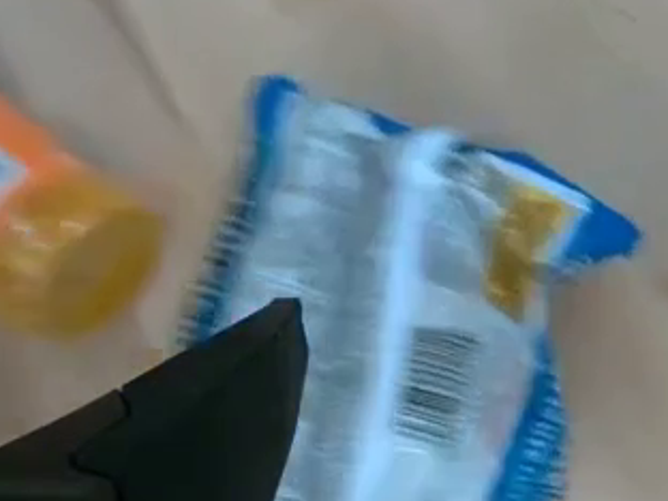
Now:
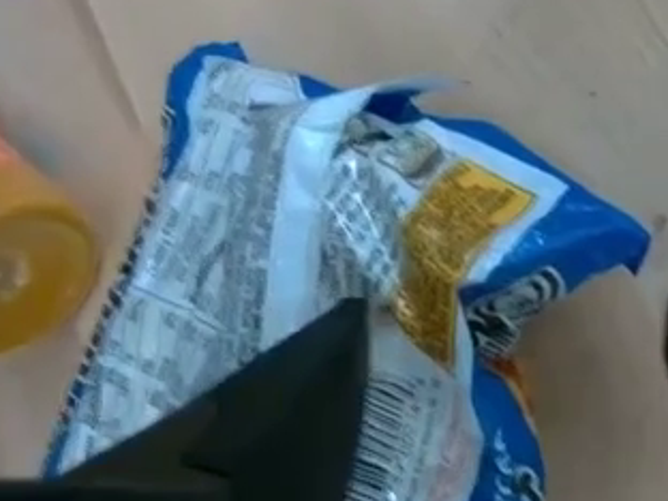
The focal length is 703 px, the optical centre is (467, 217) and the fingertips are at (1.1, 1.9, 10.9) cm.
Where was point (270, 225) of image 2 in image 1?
[392, 229]
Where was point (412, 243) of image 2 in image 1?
[500, 239]
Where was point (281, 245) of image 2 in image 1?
[395, 242]
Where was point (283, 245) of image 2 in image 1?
[397, 242]
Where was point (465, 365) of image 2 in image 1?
[534, 319]
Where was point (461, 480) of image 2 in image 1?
[517, 400]
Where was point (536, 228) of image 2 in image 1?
[578, 228]
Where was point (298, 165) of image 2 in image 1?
[410, 188]
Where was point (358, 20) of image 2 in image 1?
[397, 62]
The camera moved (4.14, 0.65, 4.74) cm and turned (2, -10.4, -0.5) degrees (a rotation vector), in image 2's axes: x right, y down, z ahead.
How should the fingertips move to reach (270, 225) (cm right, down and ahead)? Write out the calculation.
In image 1: (392, 229)
Lens distortion: small
Corrected for the turn = (392, 229) rotated by (-2, 10.4, 0.5) degrees = (520, 253)
Disparity in x = 520 - 270 = 250 px
Pixels from centre = 520 - 467 = 53 px
Depth = (focal length * move right - pixels from centre * move ahead) / disparity = (703 * 4.14 - 53 * 4.74) / 250 = (2910.42 - 251.22) / 250 = 2659.2 / 250 = 10.6 cm
Right of the camera = (x - centre x) * depth / focal length = (270 - 467) * 10.6 / 703 = -3.0 cm
Down from the camera = (y - centre y) * depth / focal length = (225 - 217) * 10.6 / 703 = 0.1 cm
Offset = (right, down, depth) - fingertips = (-3.0, 0.1, 10.6) - (1.1, 1.9, 10.9) = (-4.1, -1.8, -0.3) cm
Between the fingers? maybe
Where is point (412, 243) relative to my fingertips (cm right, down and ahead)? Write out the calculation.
In image 1: (500, 239)
Lens distortion: small
Corrected for the turn = (500, 239) rotated by (-2, 10.4, 0.5) degrees = (630, 265)
Disparity in x = 630 - 412 = 218 px
Pixels from centre = 630 - 467 = 163 px
Depth = (focal length * move right - pixels from centre * move ahead) / disparity = (703 * 4.14 - 163 * 4.74) / 218 = (2910.42 - 772.62) / 218 = 2137.8 / 218 = 9.8 cm
Right of the camera = (x - centre x) * depth / focal length = (412 - 467) * 9.8 / 703 = -0.8 cm
Down from the camera = (y - centre y) * depth / focal length = (243 - 217) * 9.8 / 703 = 0.4 cm
Offset = (right, down, depth) - fingertips = (-0.8, 0.4, 9.8) - (1.1, 1.9, 10.9) = (-1.9, -1.5, -1.1) cm
Between the fingers? maybe
